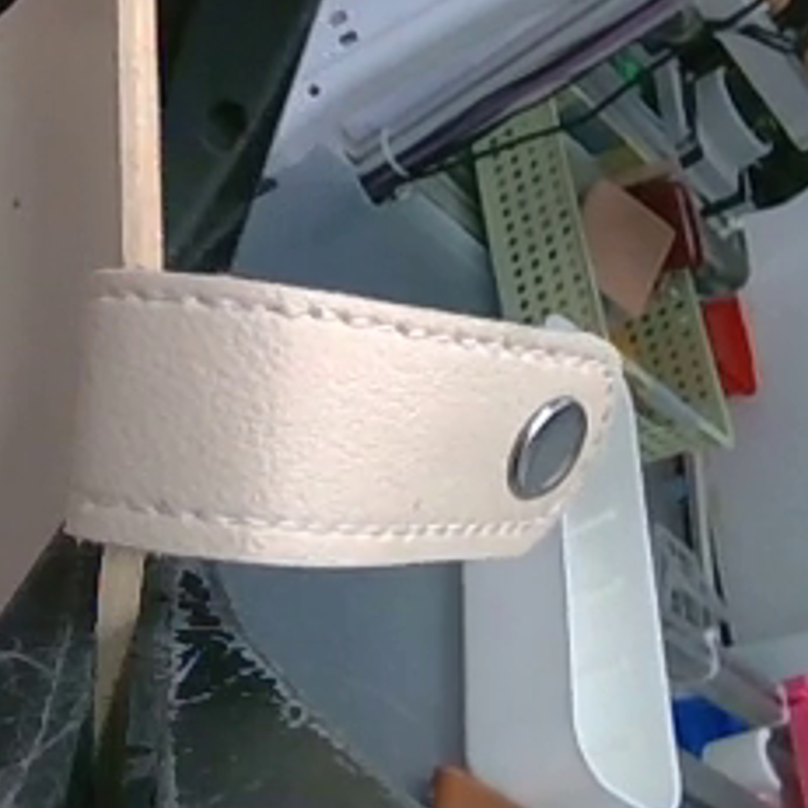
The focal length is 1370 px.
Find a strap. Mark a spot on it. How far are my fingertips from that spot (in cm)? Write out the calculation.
Where the fingertips would meet: pixel (138, 545), depth ≈ 14.8 cm
Strap: pixel (271, 424), depth ≈ 10.0 cm
Ahead = object depth - fingertip depth = 10.0 - 14.8 = -4.8 cm
Right of the fingertips ≈ 1.2 cm
Down from the fingertips ≈ -1.7 cm
Straight-line distance = sqrt(ahead^2 + right^2 + down^2) = sqrt((-4.8)^2 + 1.2^2 + (-1.7)^2) = 5.2 cm
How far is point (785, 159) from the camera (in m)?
1.584
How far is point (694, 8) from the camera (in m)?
0.877
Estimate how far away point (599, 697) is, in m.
0.813
